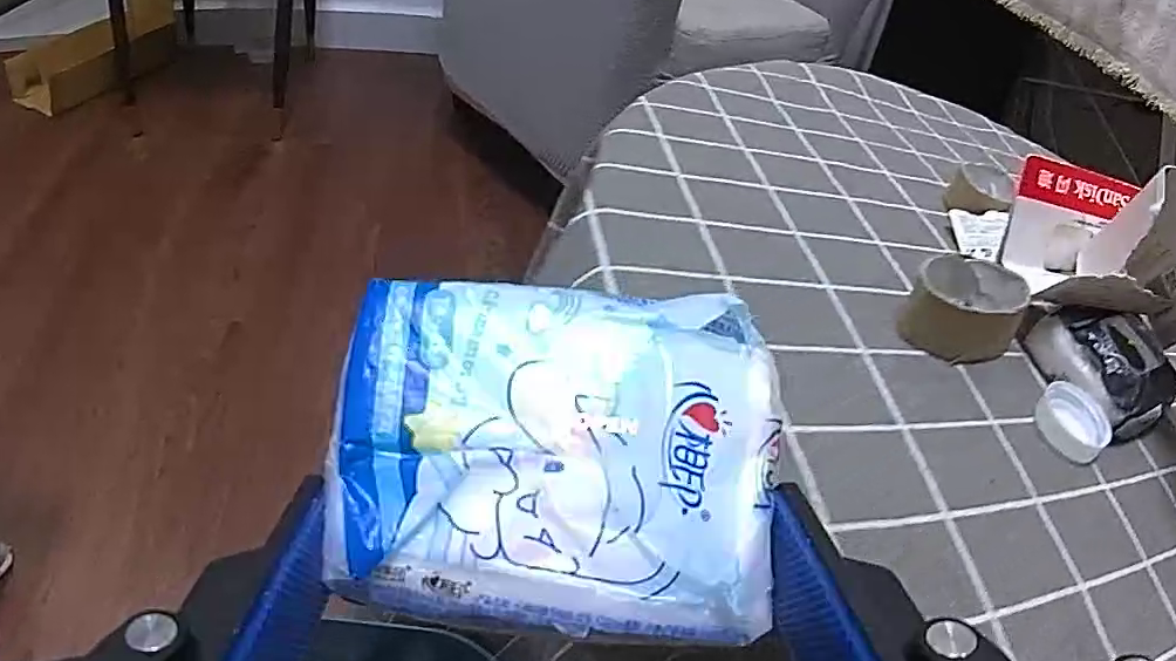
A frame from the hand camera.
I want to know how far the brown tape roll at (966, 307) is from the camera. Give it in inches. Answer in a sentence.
From where the picture was taken, the brown tape roll at (966, 307) is about 8.2 inches away.
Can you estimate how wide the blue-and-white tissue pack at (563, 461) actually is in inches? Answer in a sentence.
The width across the blue-and-white tissue pack at (563, 461) works out to 2.7 inches.
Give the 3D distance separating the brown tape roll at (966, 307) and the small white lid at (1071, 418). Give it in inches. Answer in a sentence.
Taking depth into account, the brown tape roll at (966, 307) and the small white lid at (1071, 418) are 2.3 inches apart.
